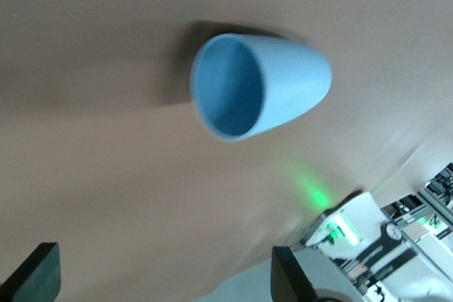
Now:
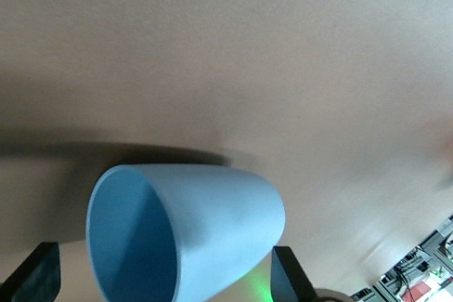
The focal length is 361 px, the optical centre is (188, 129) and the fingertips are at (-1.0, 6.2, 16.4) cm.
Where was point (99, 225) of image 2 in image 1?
[205, 75]
